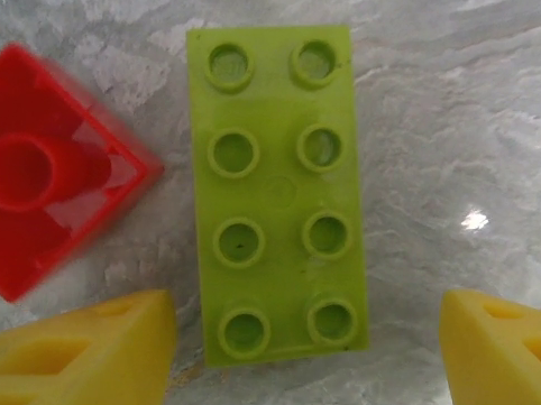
Consider two statements: the lime green lego brick at (x=281, y=257) is to the right of the red lego at (x=39, y=167), and the lime green lego brick at (x=281, y=257) is to the left of the red lego at (x=39, y=167). Which statement holds, the second claim or the first claim?
=> The first claim
Measuring x from the photo's centre, increasing to the left, is the red lego at (x=39, y=167)'s horizontal error negative or positive?
=> Positive
